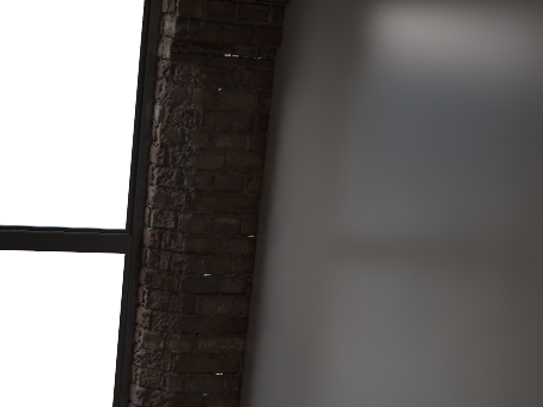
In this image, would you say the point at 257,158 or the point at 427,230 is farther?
the point at 257,158

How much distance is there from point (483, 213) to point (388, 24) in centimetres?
75

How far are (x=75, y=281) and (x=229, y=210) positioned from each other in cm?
64

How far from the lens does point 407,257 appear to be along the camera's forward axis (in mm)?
2937

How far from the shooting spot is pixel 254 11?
12.4 ft

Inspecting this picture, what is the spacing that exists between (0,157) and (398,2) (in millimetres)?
1575

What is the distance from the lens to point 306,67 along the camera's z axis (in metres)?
3.62

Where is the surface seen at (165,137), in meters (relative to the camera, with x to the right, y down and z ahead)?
(-0.39, -0.24, 3.85)

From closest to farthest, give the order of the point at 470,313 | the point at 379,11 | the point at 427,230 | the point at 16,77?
the point at 470,313
the point at 427,230
the point at 379,11
the point at 16,77

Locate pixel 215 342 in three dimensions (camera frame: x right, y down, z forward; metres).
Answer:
(-0.21, 0.53, 4.00)

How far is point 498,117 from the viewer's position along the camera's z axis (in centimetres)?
257

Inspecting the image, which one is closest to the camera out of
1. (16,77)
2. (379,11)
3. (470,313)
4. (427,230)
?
(470,313)

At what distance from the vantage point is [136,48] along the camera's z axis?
3896mm

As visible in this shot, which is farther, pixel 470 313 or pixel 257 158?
pixel 257 158

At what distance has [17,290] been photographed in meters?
3.86

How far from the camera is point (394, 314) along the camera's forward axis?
2.99m

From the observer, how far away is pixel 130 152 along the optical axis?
395cm

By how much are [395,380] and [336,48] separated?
1.08 m

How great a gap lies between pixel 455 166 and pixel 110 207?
5.34 feet

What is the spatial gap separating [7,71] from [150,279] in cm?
93

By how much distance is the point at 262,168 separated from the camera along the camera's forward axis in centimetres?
394

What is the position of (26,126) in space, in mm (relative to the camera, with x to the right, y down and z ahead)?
(-889, -282, 3795)

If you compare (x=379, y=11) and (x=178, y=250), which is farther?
(x=178, y=250)
